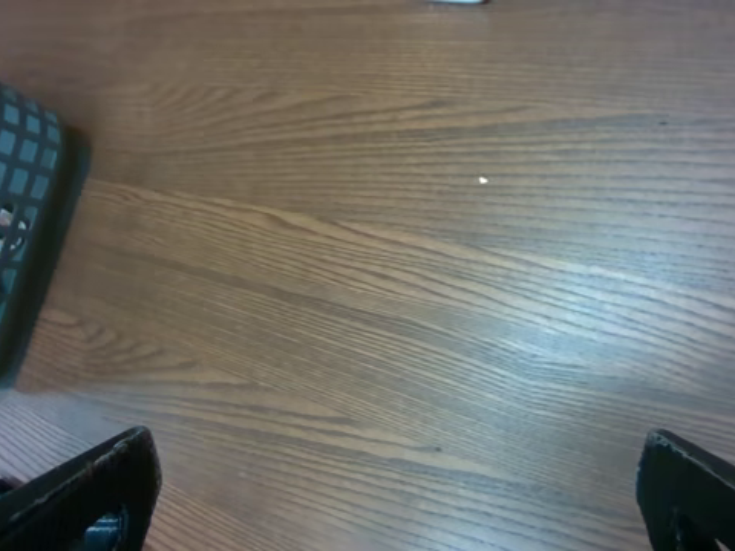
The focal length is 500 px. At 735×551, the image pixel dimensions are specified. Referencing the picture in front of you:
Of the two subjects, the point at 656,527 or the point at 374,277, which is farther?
the point at 374,277

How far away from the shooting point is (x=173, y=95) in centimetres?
57.8

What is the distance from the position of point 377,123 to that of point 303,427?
0.281m

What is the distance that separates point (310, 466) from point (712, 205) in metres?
0.372

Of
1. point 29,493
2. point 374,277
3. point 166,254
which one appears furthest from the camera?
point 166,254

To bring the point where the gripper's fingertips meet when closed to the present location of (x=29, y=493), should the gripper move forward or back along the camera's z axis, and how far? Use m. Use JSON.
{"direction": "back", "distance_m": 0.025}

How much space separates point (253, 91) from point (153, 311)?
255mm

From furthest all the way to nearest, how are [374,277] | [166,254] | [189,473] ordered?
1. [166,254]
2. [189,473]
3. [374,277]

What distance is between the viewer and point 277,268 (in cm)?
47.7

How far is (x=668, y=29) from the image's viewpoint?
356 millimetres

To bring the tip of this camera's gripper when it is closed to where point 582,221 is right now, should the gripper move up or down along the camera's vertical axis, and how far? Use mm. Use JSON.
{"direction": "up", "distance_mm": 75}

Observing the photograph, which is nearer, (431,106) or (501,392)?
(501,392)

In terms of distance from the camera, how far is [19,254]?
0.568m

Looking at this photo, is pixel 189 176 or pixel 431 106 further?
pixel 189 176

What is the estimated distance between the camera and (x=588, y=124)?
0.371 metres

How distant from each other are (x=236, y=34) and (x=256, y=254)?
10.00 inches

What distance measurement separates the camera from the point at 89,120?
25.11 inches

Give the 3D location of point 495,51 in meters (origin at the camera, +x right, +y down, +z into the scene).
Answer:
(0.109, -0.191, 0.414)

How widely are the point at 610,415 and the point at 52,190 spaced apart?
616 millimetres

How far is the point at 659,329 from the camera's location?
330 millimetres

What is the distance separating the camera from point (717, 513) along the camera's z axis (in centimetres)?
6.9

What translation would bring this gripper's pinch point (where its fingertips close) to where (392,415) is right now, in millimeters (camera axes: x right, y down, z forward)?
(16, 80, 311)

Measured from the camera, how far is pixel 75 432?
561mm

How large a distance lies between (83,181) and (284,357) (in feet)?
1.214

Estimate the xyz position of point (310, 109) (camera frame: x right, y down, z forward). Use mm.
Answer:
(-56, -163, 489)

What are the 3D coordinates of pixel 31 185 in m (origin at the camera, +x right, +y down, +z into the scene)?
(-0.367, -0.098, 0.560)

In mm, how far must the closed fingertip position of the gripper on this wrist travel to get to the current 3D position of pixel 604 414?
298
